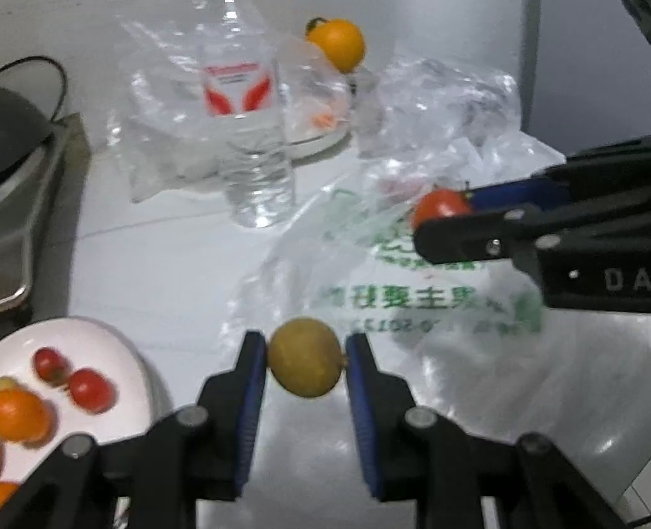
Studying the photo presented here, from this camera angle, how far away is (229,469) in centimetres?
6.8

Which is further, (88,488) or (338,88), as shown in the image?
(338,88)

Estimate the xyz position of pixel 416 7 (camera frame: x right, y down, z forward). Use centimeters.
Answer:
(18.6, -49.8, 61.8)

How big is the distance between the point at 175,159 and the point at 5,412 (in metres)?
0.309

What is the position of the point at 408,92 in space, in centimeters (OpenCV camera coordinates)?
(7.3, -14.8, 30.6)

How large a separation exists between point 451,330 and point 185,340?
181 millimetres

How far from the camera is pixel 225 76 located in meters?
0.257

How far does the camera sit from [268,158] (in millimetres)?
311

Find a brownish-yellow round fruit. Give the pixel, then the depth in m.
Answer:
[306,357], 0.111 m

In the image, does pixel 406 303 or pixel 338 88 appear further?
pixel 338 88

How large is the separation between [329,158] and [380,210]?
16.9 cm

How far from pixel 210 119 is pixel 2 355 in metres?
0.247

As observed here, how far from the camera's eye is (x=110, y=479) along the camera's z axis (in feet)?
0.199

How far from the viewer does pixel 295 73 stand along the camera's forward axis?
1.319 ft

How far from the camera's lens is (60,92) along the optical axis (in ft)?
1.517

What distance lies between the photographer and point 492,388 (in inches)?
8.22

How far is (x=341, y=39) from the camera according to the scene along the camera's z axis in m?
0.505

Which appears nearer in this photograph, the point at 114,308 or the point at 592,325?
the point at 592,325
